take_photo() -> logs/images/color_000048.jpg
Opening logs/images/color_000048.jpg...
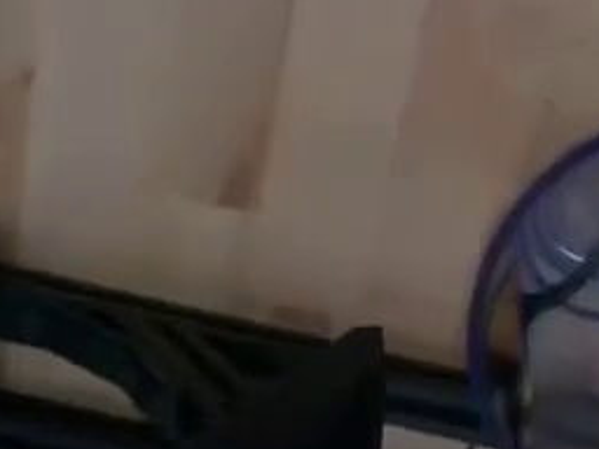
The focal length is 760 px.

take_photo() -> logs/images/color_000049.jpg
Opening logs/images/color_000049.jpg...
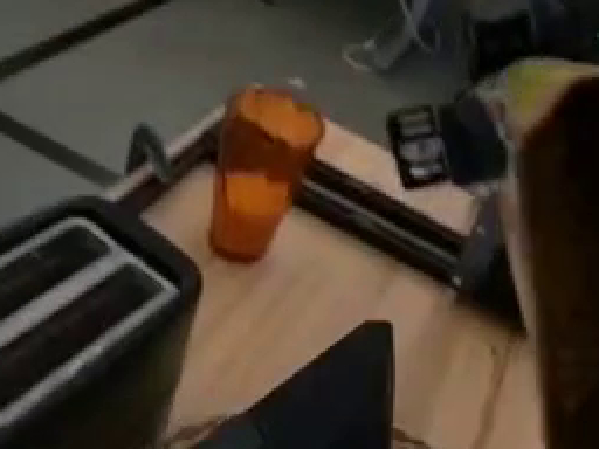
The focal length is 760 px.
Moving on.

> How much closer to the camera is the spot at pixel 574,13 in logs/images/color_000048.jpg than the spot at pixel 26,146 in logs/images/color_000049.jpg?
75.0 inches.
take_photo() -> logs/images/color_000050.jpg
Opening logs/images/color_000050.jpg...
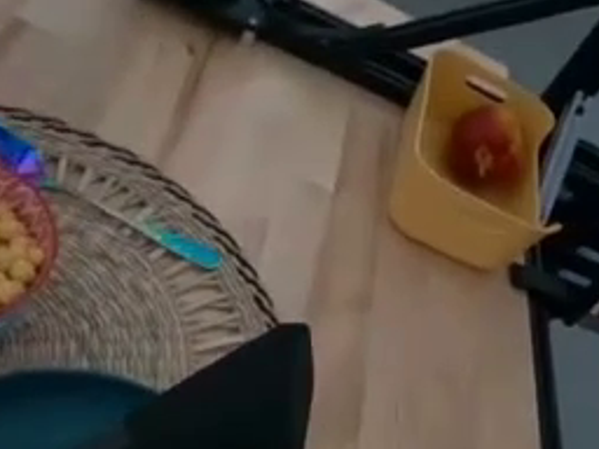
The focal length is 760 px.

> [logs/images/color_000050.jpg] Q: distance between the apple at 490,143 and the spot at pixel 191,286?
12.8 inches.
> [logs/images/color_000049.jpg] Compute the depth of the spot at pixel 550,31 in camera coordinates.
22.1 inches.
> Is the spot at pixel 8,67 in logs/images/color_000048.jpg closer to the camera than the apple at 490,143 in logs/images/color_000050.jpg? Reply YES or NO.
YES.
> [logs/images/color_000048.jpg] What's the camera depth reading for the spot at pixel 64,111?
12.1 inches.
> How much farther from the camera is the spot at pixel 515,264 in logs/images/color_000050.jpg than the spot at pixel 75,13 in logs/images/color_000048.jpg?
15.2 inches.
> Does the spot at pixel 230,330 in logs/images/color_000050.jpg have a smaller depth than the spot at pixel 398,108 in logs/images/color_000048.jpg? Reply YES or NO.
NO.
